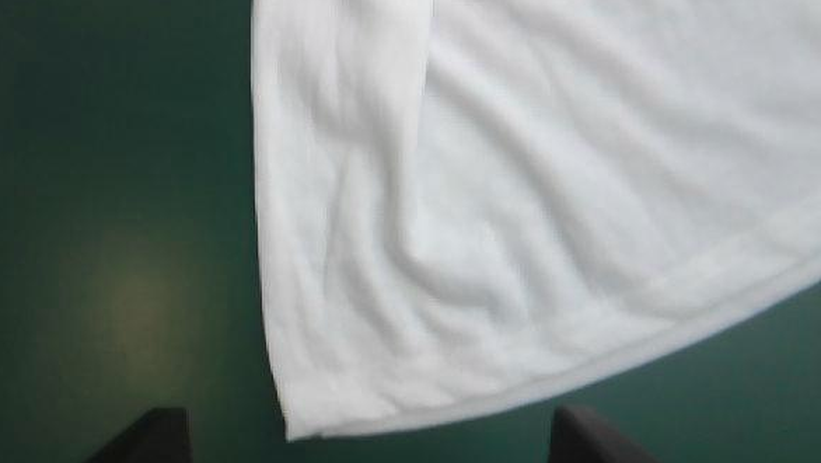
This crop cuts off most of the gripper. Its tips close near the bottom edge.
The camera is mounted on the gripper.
Does the TCP fall short of the T-shirt @ 527,183 after 9 inches along its heading?
1) No 2) Yes
1) No
Should the TCP slide left or right to align with the T-shirt @ 527,183?
1) right 2) left
1) right
Up or down, in the image from the gripper's camera, to point the fingers at the T-shirt @ 527,183?
1) down 2) up
2) up
